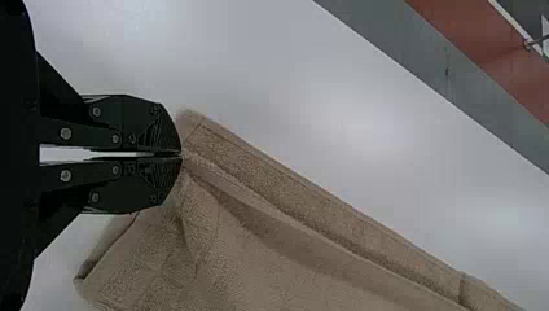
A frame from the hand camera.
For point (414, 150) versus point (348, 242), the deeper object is point (414, 150).
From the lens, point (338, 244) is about 0.30 m away.
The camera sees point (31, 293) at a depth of 0.19 m.
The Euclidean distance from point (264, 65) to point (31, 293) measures 0.27 m.
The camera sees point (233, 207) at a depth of 0.26 m.
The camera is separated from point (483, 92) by 2.25 m.
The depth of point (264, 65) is 0.31 m.
